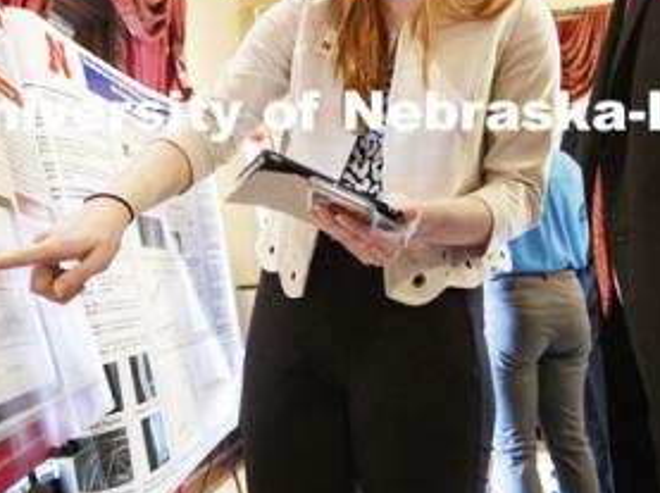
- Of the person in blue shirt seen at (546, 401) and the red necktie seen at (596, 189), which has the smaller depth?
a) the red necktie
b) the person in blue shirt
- a
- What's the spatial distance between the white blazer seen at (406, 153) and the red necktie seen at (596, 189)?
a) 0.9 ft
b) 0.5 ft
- a
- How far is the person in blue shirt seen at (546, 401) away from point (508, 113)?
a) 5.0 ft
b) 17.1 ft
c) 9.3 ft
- a
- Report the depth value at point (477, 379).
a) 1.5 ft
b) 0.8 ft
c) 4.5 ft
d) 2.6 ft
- c
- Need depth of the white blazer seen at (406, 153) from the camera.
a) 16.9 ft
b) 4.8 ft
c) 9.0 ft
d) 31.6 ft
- b
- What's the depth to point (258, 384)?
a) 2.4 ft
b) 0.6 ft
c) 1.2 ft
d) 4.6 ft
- d
